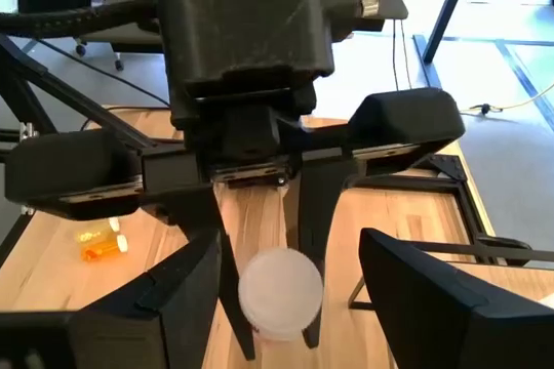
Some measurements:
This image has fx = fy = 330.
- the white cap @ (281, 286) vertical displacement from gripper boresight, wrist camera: Down: 0.9 centimeters.
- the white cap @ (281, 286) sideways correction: Left: 0.5 centimeters.
